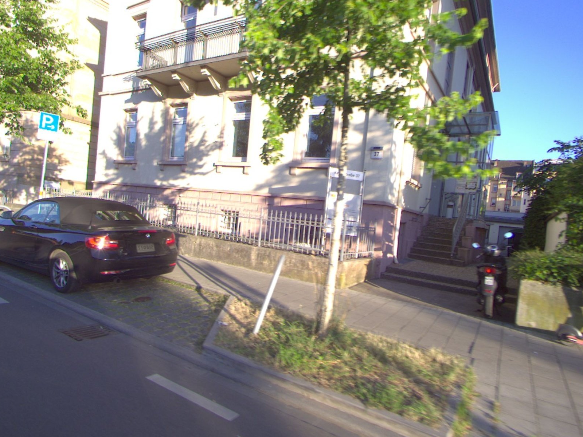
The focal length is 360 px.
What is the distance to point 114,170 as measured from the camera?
14863mm

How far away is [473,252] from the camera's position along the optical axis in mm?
11664

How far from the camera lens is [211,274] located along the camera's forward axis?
298 inches

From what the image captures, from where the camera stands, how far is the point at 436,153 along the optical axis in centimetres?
284

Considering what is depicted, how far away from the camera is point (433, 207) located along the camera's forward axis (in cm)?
1470

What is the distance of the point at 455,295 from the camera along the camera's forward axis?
7.66 m

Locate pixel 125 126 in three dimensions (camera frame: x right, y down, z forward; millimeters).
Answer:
(-6795, -3625, 14790)

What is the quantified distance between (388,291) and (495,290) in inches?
84.7

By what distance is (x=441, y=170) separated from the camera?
8.85 ft

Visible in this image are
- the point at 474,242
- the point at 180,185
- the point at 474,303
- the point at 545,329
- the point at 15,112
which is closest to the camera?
the point at 545,329

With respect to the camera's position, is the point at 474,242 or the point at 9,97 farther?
the point at 474,242

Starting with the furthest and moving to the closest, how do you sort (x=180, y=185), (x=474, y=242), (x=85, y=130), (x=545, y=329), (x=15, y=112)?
(x=85, y=130) > (x=180, y=185) > (x=474, y=242) > (x=15, y=112) > (x=545, y=329)

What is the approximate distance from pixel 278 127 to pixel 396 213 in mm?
6689

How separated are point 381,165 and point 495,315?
409 cm

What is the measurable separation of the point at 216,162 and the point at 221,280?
18.6ft

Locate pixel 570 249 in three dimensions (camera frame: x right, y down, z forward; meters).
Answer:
(5.21, 0.56, 6.74)

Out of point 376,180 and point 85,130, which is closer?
point 376,180

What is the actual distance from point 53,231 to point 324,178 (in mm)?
6288

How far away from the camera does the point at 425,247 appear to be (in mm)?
11327

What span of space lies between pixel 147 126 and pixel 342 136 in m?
11.7

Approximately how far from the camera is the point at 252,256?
326 inches

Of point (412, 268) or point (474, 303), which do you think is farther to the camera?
point (412, 268)

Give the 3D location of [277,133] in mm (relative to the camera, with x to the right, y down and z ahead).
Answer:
(-145, -849, 3762)
